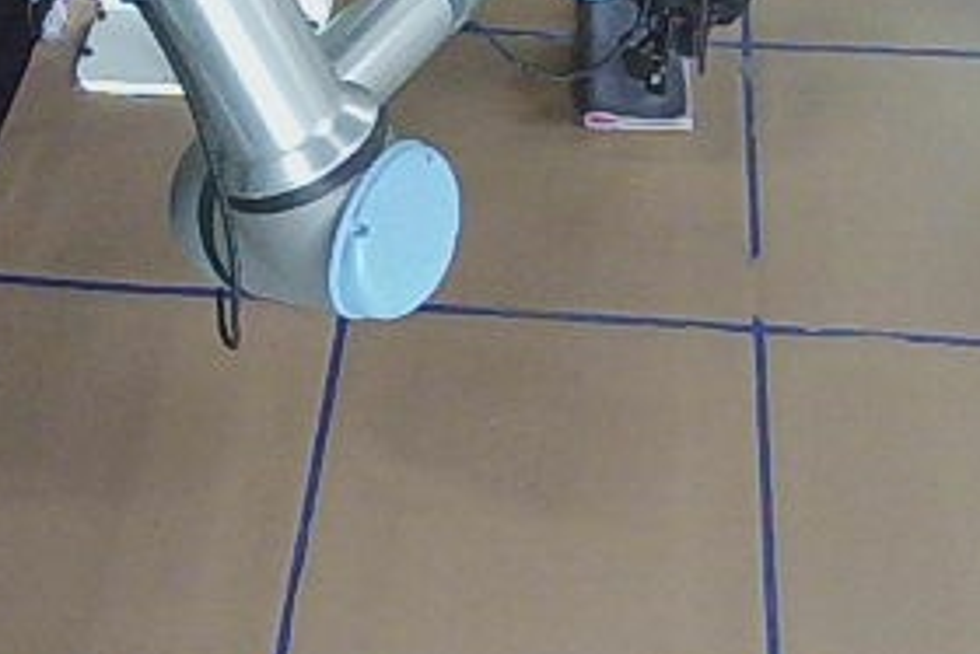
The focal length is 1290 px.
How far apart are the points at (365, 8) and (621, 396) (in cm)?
41.5
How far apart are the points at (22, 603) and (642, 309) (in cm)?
61.3
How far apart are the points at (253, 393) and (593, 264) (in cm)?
35.2
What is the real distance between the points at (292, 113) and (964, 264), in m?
0.774
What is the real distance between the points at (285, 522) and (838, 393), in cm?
51.4
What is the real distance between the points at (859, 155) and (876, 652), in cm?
55.4
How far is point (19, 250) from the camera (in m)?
1.285
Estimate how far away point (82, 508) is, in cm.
112.4
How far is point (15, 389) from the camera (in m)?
1.192
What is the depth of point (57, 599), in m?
1.074
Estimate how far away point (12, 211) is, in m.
1.313
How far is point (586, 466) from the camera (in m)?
1.148
